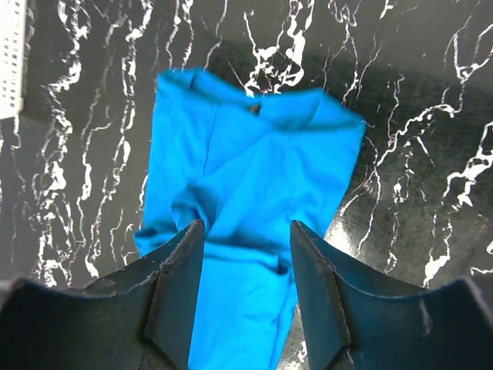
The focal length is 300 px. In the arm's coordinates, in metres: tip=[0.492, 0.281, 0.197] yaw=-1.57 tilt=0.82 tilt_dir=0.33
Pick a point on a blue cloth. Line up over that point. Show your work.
Blue cloth: at (240, 169)
Going straight down, the gripper lands at: (301, 190)
Offset right in the picture ~ -0.066 m
Offset up in the picture ~ 0.020 m
Picture right, in the arm's axes = (cos(yaw), sin(yaw)) = (cos(-1.57), sin(-1.57)) = (0.001, -1.000)
Picture up, in the arm's axes = (-sin(yaw), cos(yaw)) = (1.000, 0.001)
Move = offset right * picture right + offset up * picture up = -0.066 * (0.001, -1.000) + 0.020 * (1.000, 0.001) = (0.020, 0.066) m
Target = tip + move = (0.492, 0.281) + (0.020, 0.066) = (0.512, 0.347) m
Length of the move = sqrt(0.020**2 + 0.066**2) = 0.069 m
Lined up before moving (within 0.02 m)? 0.069 >= 0.02, so no
